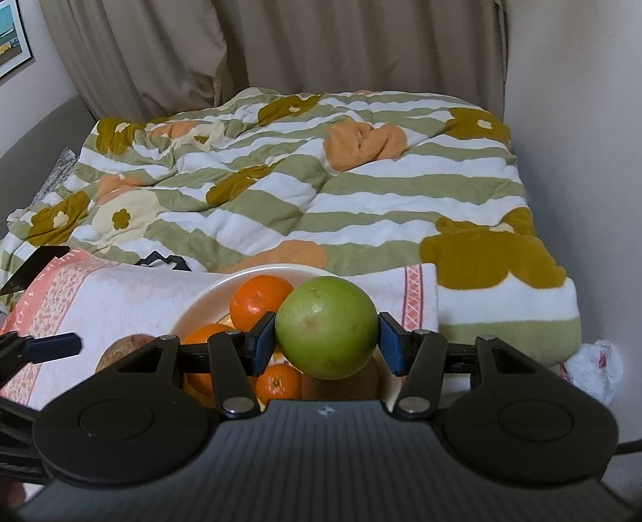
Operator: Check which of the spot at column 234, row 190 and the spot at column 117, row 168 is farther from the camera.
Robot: The spot at column 117, row 168.
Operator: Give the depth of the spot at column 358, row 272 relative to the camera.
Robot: 44.4 centimetres.
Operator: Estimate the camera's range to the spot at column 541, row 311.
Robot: 29.8 centimetres.
